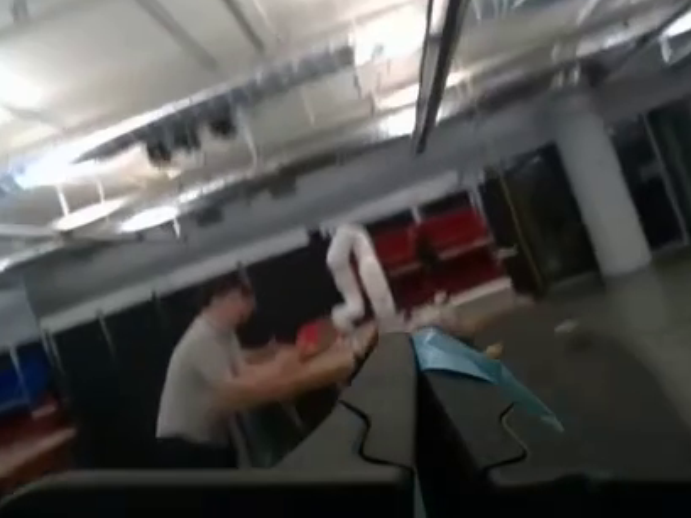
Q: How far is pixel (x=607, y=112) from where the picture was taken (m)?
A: Around 5.28 m.
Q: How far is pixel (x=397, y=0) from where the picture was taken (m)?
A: Around 3.86 m.
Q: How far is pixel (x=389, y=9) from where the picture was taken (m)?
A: Around 3.82 m.
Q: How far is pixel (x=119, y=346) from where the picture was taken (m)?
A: Around 4.80 m.
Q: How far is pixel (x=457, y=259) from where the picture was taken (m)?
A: Around 3.79 m.
